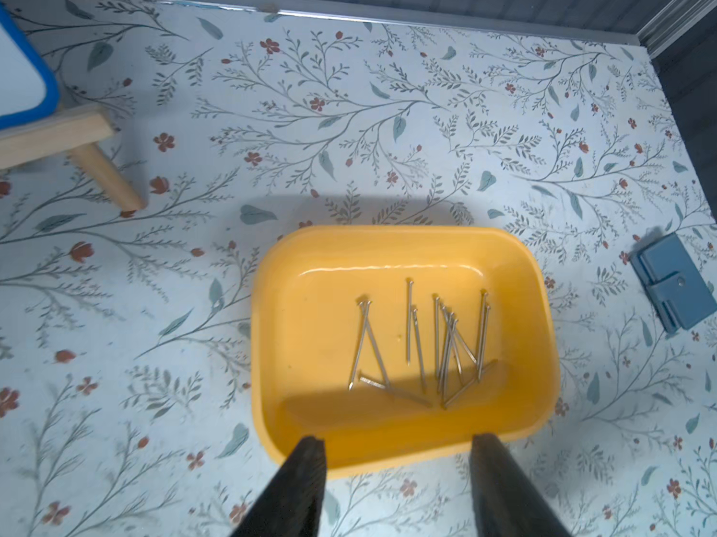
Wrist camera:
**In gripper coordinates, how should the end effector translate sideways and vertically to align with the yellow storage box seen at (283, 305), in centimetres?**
Shift 10 cm left and 7 cm down.

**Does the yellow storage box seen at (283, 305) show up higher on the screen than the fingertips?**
Yes.

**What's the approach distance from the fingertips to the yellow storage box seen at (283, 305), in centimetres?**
18 cm.

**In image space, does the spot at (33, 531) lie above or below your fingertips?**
In the image, the spot at (33, 531) is below the fingertips.

